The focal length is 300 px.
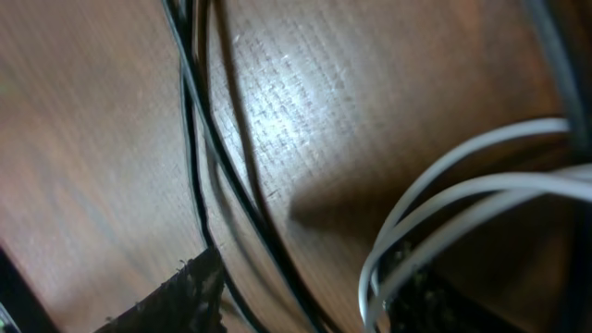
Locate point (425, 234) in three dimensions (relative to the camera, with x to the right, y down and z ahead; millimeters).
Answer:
(39, 20, 88)

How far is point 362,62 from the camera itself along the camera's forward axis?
0.258 ft

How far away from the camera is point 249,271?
0.421 feet

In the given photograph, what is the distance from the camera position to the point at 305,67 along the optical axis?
8.6 centimetres

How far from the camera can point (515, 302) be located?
3.26 inches

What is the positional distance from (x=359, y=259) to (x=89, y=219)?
0.164 meters

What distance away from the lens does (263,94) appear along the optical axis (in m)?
0.095

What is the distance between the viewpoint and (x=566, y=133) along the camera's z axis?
6.5cm

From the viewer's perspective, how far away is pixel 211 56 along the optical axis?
0.099 metres

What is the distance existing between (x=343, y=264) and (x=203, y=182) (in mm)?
63

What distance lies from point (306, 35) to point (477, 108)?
0.156 feet

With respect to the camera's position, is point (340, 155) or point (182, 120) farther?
point (182, 120)

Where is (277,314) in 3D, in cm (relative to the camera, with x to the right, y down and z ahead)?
(-0.7, 6.6, 13.1)

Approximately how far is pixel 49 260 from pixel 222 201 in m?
0.204

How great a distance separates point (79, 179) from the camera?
0.547ft

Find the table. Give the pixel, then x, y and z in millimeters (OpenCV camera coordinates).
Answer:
(278, 78), at (-4, -26, 91)

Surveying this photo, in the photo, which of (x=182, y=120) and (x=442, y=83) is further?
(x=182, y=120)

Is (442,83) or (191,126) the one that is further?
(191,126)
